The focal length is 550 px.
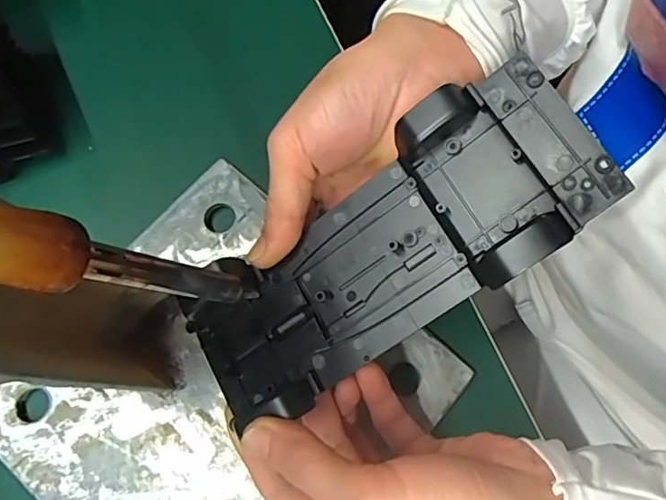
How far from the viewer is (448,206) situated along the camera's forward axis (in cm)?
22.3

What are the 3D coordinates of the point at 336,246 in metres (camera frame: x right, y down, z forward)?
(0.002, -0.001, 0.249)

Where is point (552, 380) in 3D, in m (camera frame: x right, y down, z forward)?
(0.174, 0.104, 0.426)

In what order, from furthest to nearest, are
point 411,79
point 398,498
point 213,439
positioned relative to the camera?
point 213,439 → point 411,79 → point 398,498

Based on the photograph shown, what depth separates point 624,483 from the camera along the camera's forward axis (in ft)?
0.663

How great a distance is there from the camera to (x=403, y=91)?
0.745 feet

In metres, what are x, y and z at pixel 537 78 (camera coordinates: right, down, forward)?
(0.080, -0.068, 0.212)

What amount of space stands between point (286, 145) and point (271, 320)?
0.264 ft

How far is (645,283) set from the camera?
30.2cm

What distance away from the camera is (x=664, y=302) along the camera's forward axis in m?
0.295

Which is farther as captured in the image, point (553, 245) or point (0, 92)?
point (0, 92)

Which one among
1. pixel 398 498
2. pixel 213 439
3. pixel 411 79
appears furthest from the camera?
pixel 213 439

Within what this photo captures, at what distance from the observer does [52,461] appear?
0.983 feet

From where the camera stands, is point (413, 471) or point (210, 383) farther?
point (210, 383)

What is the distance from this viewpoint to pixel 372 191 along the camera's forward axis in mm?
244

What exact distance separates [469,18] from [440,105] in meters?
0.045

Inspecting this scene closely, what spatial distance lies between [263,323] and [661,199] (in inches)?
8.52

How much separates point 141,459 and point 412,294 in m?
0.174

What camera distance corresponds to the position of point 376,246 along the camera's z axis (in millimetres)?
239

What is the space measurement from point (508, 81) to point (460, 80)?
0.067ft

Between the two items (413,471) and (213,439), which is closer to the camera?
(413,471)

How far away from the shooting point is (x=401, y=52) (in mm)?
227

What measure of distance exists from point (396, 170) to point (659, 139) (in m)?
0.152
